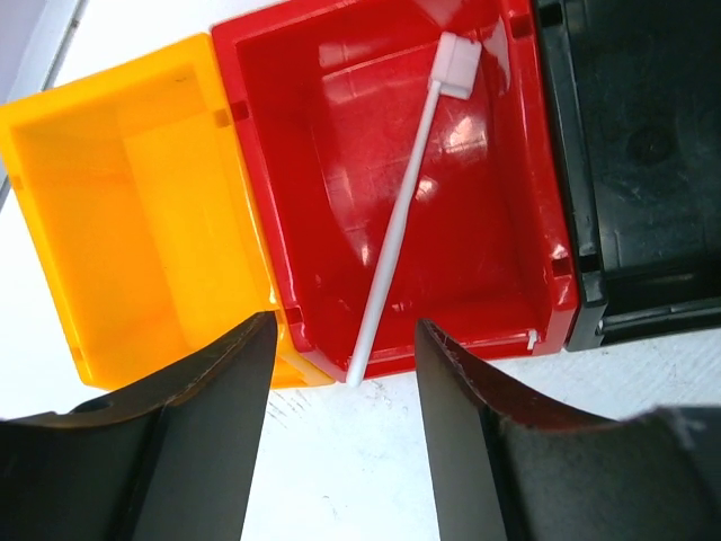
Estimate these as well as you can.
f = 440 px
### Give me the depth of the surface at (717,364).
[a] 0.117 m
[b] 0.490 m
[c] 0.239 m
[d] 0.057 m
[c]

### Say how far the surface at (143,351) is from the surface at (589,117).
[a] 1.568 m
[b] 0.275 m
[c] 0.878 m
[d] 0.492 m
[b]

### Give me the range from the camera to the surface at (361,487).
[a] 0.301 m
[b] 0.934 m
[c] 0.530 m
[a]

